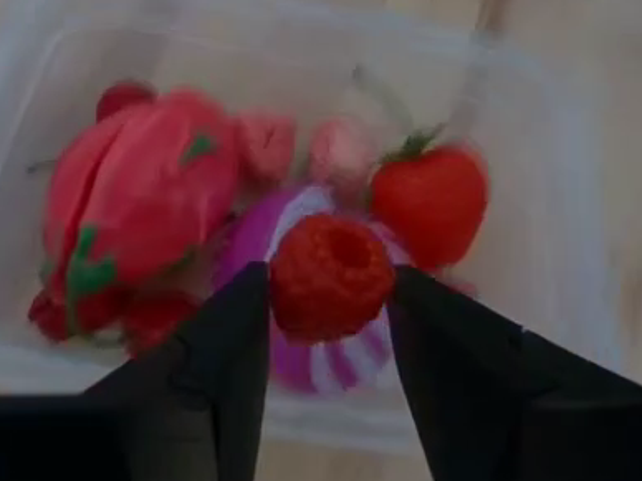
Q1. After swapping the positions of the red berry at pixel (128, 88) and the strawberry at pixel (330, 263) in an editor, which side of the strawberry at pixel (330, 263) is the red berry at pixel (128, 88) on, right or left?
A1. Right.

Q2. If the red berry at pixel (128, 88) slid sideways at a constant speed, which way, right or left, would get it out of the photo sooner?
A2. Left.

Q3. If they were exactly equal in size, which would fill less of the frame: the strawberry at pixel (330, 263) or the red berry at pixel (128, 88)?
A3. The red berry.

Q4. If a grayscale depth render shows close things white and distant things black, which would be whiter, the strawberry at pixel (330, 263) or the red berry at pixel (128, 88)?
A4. The strawberry.

